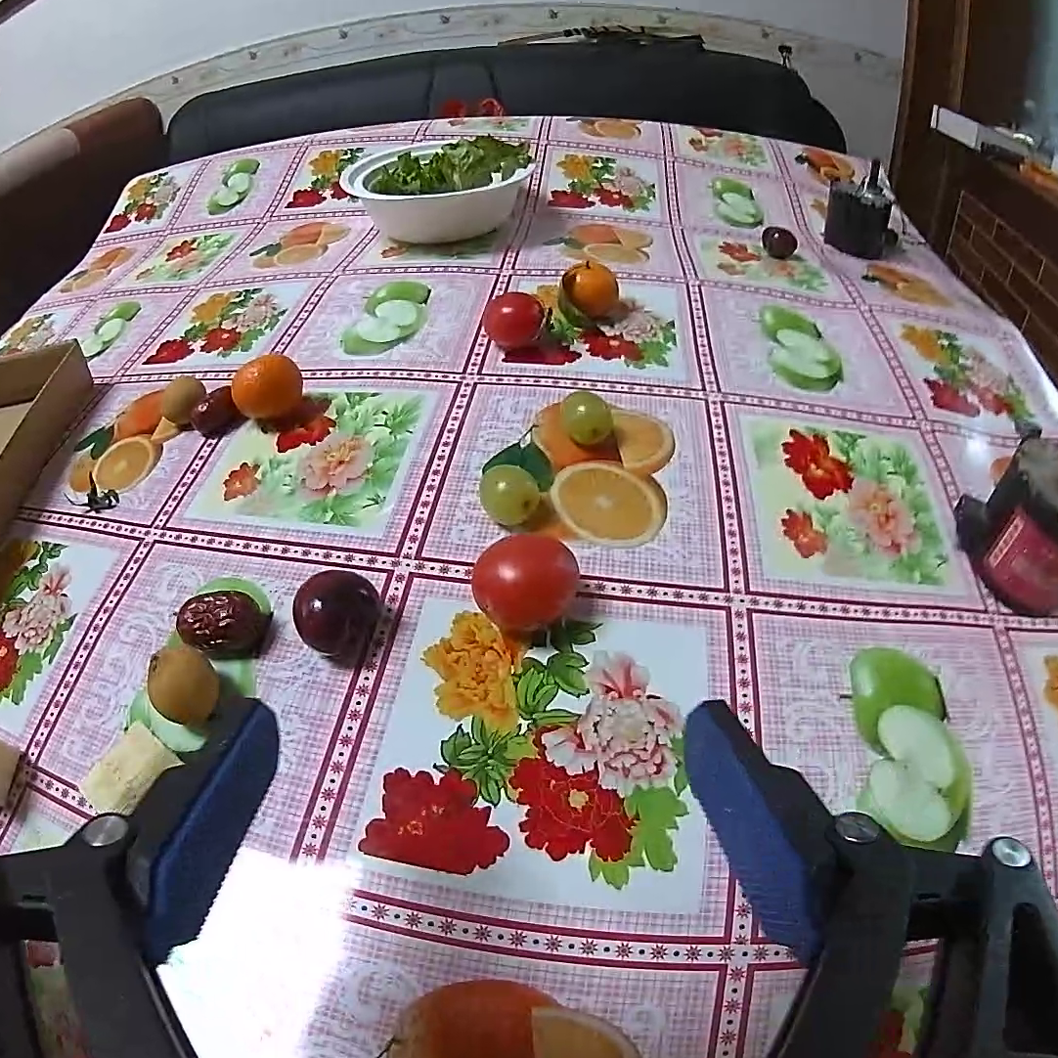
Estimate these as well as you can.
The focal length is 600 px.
<question>If you average the pixel positions of the green grape seen at (510, 494) and the small dark fruit seen at (336, 609), is the result to the left or right of the small dark fruit seen at (336, 609)?</question>
<answer>Right</answer>
<question>Suppose someone mistakenly exchanged the positions of the small dark fruit seen at (336, 609) and the green grape seen at (510, 494). Would the small dark fruit seen at (336, 609) end up on the right or left of the green grape seen at (510, 494) from this camera's view?</question>
<answer>Right</answer>
